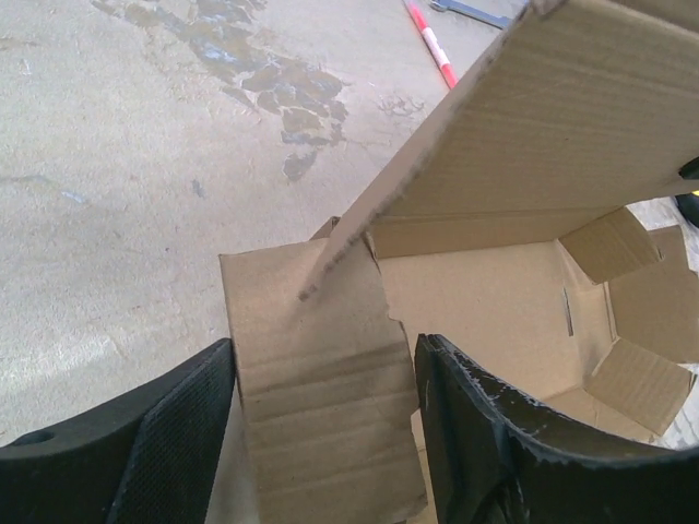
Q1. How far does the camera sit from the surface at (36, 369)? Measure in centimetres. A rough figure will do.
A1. 16 cm.

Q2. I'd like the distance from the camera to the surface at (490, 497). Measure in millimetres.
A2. 80 mm.

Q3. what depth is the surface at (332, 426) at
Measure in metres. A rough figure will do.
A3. 0.13 m.

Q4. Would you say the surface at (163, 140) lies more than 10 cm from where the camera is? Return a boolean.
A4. True

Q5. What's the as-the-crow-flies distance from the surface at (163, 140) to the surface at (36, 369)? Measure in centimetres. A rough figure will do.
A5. 12 cm.

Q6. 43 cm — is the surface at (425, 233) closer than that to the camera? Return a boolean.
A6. True

